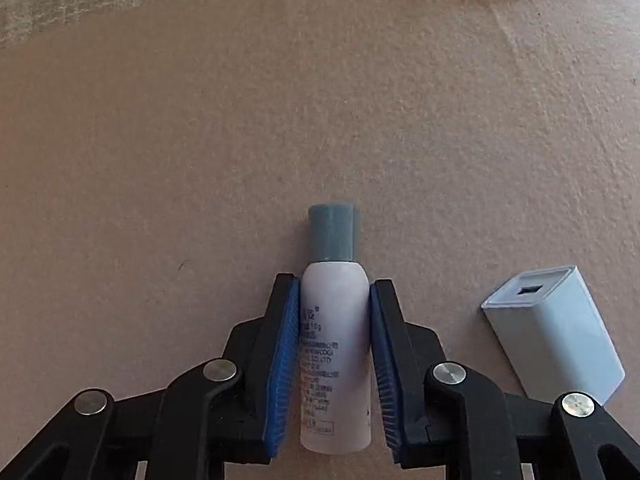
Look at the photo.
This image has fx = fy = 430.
sensor-to-grey cap distance: 12 cm.
distance from camera to the white adapter: 11 cm.
